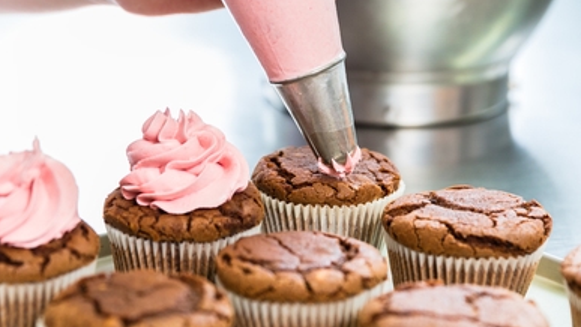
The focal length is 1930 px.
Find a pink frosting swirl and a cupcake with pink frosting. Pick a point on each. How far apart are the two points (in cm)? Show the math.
Pink frosting swirl: at (183, 165), depth ≈ 86.5 cm
Cupcake with pink frosting: at (8, 249), depth ≈ 81.1 cm
Gap in the image plane ≈ 7.8 cm
Depth gap = 86.5 − 81.1 = 5.4 cm
Straight-line distance = √(gap in the image plane² + depth gap²) = √(7.8² + 5.4²) = 9.5 cm
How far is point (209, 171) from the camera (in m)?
0.86
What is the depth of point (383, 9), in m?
1.03
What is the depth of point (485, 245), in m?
0.84
